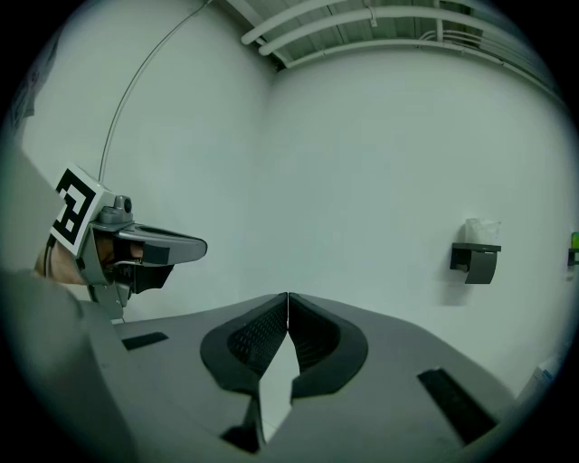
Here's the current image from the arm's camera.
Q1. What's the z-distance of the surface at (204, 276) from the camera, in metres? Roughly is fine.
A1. approx. 0.59 m

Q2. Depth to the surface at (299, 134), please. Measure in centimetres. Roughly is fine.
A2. approx. 70 cm

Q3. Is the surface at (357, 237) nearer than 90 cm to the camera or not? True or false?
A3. true

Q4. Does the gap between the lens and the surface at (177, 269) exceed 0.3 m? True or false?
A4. true

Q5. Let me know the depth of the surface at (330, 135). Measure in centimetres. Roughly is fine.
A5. approx. 61 cm

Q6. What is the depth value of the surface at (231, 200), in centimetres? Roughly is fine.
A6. approx. 71 cm

